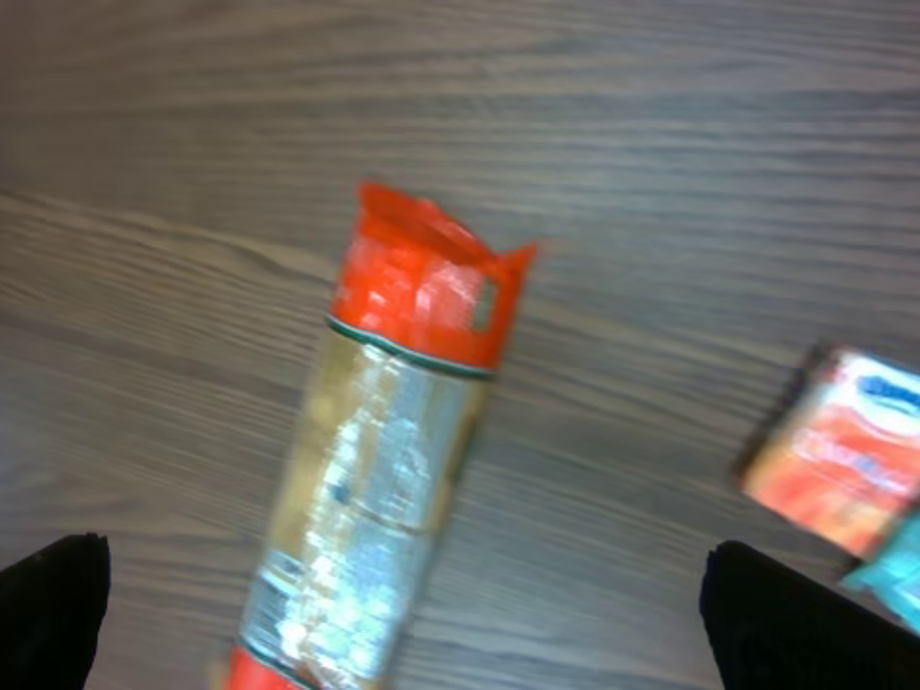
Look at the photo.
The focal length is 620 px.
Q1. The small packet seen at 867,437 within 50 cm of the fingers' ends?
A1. yes

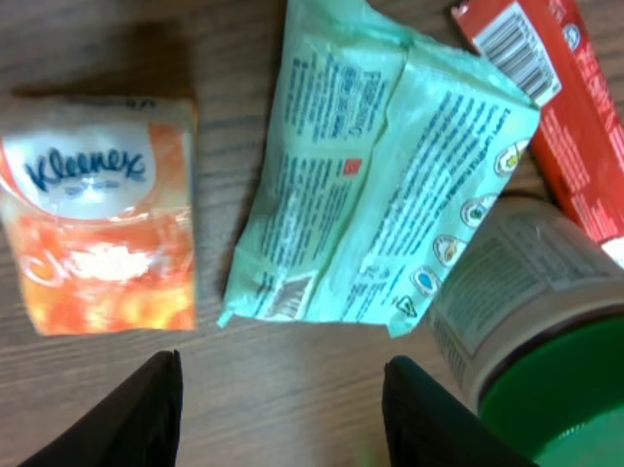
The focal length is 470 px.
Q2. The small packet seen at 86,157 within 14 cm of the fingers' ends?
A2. yes

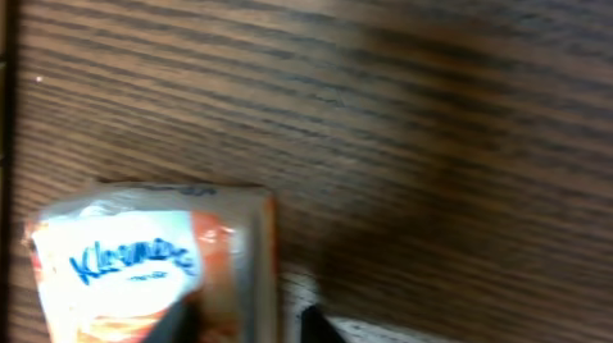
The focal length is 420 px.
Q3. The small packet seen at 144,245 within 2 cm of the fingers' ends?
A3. no

